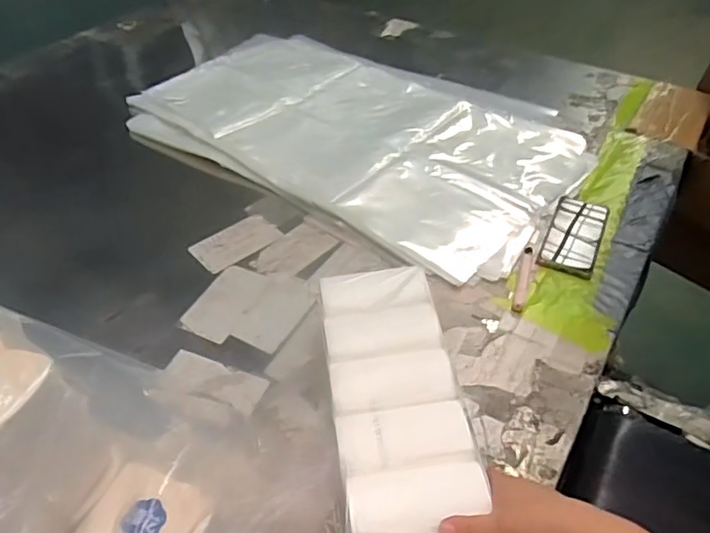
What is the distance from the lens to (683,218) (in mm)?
1086

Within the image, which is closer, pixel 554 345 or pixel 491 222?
pixel 554 345

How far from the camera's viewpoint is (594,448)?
0.615m

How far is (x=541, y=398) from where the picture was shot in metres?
0.654

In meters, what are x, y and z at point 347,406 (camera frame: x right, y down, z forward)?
(-0.007, 0.137, 0.551)

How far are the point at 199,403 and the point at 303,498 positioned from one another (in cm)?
16.1

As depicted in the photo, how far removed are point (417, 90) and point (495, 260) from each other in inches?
18.71

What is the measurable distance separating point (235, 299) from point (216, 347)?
0.257ft

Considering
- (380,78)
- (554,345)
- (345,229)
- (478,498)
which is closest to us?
(478,498)

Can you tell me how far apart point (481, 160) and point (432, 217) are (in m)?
0.192

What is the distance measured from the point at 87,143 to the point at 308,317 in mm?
605

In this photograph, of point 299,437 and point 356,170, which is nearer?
point 299,437

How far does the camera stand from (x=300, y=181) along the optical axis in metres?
0.924

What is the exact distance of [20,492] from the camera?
0.385 m

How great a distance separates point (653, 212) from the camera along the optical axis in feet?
2.883

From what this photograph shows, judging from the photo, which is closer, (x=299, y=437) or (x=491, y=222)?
(x=299, y=437)

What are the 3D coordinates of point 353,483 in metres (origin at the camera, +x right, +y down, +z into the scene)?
(-0.001, 0.190, 0.493)

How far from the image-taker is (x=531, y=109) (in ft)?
3.666

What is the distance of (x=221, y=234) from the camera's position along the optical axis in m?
0.863

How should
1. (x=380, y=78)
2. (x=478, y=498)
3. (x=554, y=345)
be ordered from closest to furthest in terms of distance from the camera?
(x=478, y=498) → (x=554, y=345) → (x=380, y=78)

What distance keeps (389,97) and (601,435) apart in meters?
0.736

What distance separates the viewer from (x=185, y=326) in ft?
2.408

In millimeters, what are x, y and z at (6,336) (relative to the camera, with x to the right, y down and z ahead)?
(-251, 50, 404)
